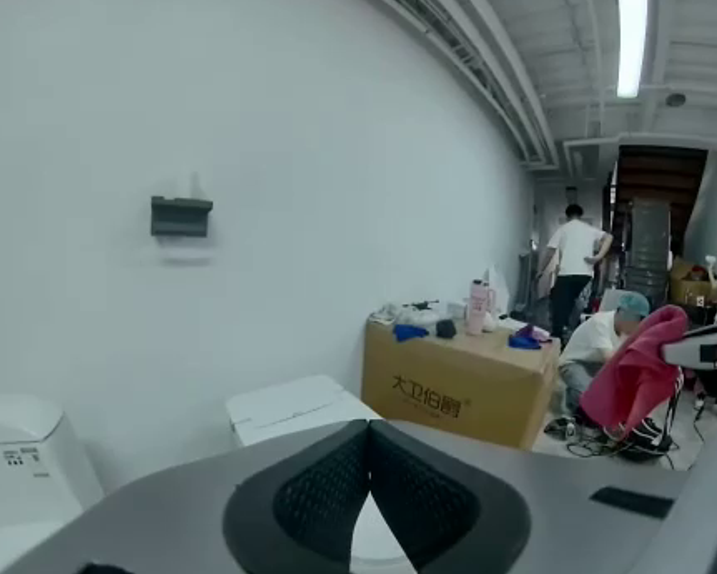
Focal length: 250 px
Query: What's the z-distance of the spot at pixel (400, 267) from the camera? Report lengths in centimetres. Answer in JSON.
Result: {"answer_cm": 137.3}
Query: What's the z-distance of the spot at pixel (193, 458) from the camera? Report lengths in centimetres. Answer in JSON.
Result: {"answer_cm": 72.8}
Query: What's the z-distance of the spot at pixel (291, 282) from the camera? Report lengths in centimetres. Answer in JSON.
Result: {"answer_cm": 95.4}
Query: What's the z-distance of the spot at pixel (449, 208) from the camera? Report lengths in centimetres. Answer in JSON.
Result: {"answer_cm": 168.0}
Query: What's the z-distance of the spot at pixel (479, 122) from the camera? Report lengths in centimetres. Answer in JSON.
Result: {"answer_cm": 195.1}
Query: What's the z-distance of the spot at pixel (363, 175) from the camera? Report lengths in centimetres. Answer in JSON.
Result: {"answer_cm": 112.5}
